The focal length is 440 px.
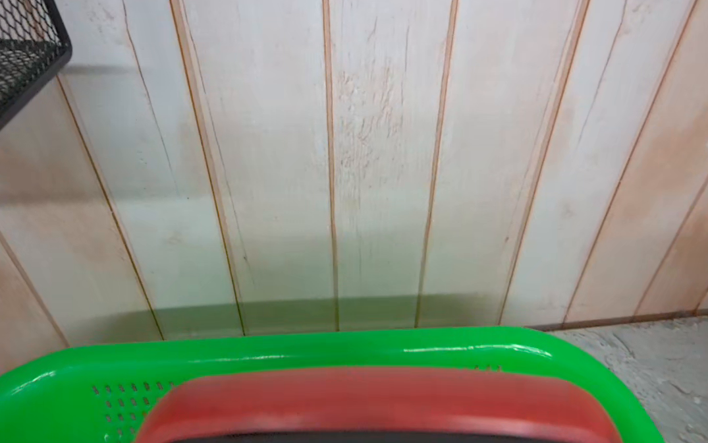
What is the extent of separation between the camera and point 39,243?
0.987 feet

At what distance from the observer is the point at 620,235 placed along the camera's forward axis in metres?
0.339

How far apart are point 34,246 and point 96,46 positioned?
0.475 feet

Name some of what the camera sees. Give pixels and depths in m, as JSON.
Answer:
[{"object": "red multimeter", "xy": [373, 405], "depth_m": 0.070}, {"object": "green basket", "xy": [31, 426], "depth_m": 0.250}]

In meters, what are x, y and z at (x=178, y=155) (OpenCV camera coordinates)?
(-0.103, -0.037, 0.269)

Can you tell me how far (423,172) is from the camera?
0.290 m

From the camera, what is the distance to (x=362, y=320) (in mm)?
374

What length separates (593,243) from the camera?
34.2cm

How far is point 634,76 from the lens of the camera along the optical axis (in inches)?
10.16

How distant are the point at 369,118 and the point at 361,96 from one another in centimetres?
1.4

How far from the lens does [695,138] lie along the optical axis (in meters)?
0.288

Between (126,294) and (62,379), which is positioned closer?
(62,379)

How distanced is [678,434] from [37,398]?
1.372 feet

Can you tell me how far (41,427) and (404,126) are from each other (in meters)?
0.256

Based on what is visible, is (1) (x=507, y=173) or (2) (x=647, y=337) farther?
(2) (x=647, y=337)

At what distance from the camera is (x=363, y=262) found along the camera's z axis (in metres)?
0.334

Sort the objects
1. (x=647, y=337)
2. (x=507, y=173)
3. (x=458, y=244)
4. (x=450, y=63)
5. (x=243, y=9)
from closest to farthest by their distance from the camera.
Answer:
(x=243, y=9), (x=450, y=63), (x=507, y=173), (x=458, y=244), (x=647, y=337)

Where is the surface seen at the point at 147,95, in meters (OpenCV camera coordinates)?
(-0.110, -0.064, 0.245)
